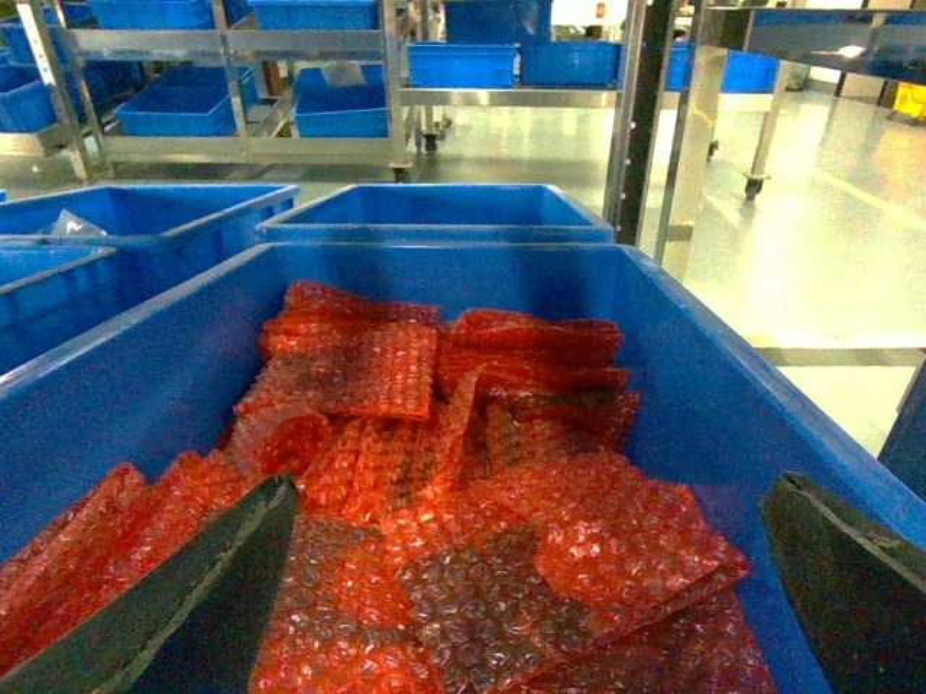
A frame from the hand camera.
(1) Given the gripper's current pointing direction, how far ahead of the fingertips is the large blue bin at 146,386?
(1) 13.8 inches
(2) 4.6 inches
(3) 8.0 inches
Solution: 3
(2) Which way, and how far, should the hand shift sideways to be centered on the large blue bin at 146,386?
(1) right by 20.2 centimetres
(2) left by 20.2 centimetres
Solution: 2
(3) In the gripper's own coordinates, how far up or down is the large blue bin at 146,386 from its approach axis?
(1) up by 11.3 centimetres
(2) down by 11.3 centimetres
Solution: 2
